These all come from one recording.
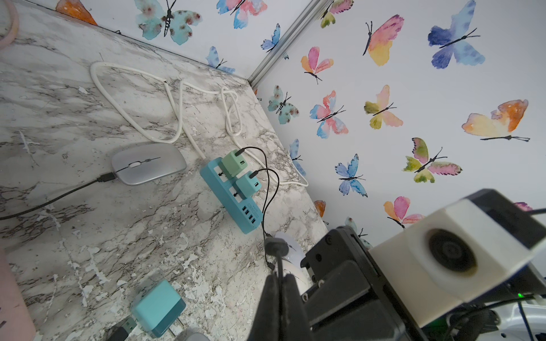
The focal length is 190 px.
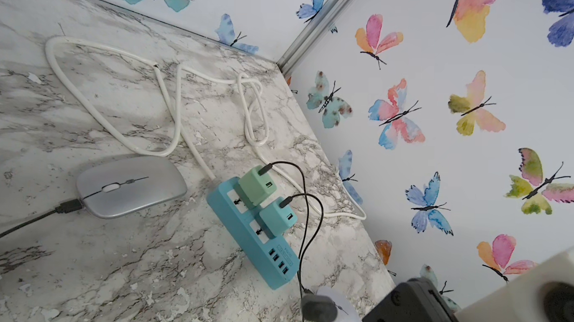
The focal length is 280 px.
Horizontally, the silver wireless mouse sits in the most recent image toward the left.
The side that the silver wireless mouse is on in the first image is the left.
